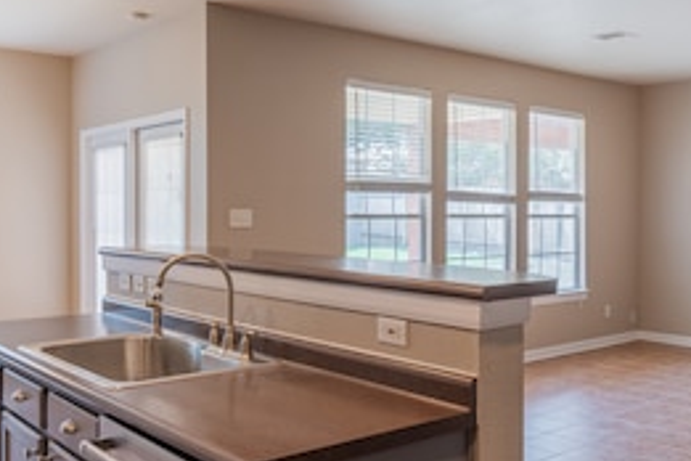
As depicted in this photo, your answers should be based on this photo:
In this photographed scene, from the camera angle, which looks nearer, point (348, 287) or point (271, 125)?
point (348, 287)

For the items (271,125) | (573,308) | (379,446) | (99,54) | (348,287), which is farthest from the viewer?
(573,308)

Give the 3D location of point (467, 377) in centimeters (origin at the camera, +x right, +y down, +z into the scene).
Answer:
(30, 35, 184)

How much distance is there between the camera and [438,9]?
5.03 m

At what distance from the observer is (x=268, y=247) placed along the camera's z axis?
17.2ft

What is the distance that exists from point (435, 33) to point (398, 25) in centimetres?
39

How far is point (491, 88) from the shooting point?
6.71 metres

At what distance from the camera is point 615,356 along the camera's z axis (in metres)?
7.26

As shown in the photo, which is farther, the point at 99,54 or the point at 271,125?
the point at 99,54

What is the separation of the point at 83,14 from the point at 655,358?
569 cm

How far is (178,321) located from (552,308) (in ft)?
16.4

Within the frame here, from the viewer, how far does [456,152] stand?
21.5 feet

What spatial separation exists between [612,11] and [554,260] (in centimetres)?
300

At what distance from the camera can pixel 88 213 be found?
21.5ft

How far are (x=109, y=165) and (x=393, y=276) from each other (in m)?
4.79

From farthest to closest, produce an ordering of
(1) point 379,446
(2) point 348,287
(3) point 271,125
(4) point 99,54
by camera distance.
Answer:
(4) point 99,54, (3) point 271,125, (2) point 348,287, (1) point 379,446

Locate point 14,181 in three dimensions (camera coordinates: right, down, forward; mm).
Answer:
(-2735, -408, 6478)

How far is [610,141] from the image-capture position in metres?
7.83

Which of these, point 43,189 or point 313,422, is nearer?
point 313,422

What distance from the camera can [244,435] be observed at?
1649mm

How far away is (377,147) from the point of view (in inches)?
233

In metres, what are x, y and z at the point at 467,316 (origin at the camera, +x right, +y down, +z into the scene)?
(0.29, 0.20, 1.82)

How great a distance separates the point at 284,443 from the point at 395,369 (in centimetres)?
49
